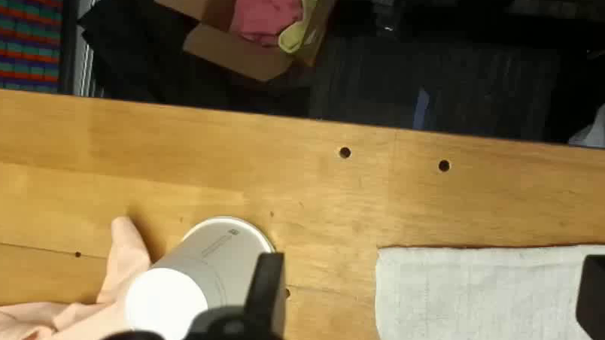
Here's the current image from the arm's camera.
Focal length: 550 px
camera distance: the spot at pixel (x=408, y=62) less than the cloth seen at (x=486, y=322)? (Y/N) N
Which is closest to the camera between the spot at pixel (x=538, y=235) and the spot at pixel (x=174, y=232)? the spot at pixel (x=538, y=235)
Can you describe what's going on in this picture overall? A light wooden surface with a few dark holes fills most of the view, with a whitish cloth at the lower right and a pale cylindrical object beside some peach-coloured fabric at the lower left. Dark gripper parts show at the bottom and right edges. Beyond the wood is a dark area with an open cardboard box holding pink and yellowish items.
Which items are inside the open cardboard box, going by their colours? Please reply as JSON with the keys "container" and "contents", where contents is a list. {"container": "cardboard box", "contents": ["pink item", "yellowish item"]}
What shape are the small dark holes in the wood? Round
